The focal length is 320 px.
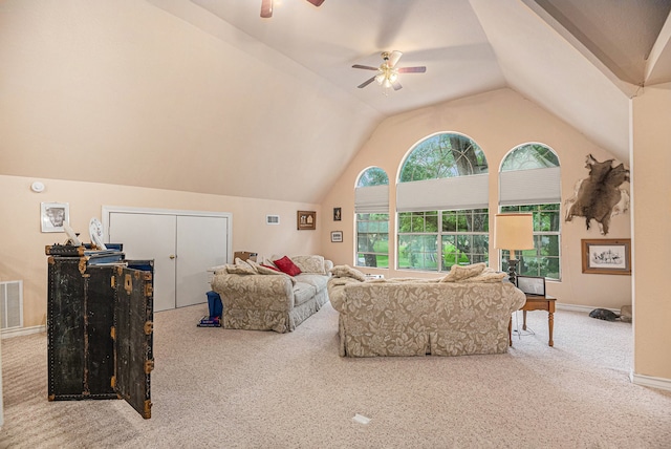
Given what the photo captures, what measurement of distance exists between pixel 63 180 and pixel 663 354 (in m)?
6.65

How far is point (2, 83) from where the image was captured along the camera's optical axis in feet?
10.3

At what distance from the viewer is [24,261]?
3.96m

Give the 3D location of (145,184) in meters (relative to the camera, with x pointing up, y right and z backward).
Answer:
(0.63, -2.95, -5.00)

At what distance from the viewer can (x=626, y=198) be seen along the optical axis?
4793 millimetres

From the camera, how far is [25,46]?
9.84 ft

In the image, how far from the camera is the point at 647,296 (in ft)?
8.73

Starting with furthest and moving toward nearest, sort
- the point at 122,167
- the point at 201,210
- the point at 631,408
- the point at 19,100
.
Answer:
the point at 201,210
the point at 122,167
the point at 19,100
the point at 631,408

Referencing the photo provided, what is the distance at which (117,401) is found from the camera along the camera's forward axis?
244 centimetres

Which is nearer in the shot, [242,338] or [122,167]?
[242,338]

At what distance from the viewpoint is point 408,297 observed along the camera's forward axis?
126 inches

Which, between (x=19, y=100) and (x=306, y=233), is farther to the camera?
(x=306, y=233)

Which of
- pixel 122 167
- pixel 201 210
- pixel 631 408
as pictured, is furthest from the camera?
pixel 201 210

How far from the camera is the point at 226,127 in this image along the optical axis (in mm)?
4957

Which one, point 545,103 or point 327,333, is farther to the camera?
point 545,103

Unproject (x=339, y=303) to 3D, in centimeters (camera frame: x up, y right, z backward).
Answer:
(-81, 4, -328)

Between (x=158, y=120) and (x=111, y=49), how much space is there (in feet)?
3.30

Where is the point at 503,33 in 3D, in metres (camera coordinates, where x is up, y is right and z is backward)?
(2.05, 1.80, -3.44)

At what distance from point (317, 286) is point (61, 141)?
3.80m

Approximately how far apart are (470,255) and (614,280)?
7.02ft

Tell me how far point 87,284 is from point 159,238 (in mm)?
2929

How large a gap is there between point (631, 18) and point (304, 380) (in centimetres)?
377

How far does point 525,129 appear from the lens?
5.57 m
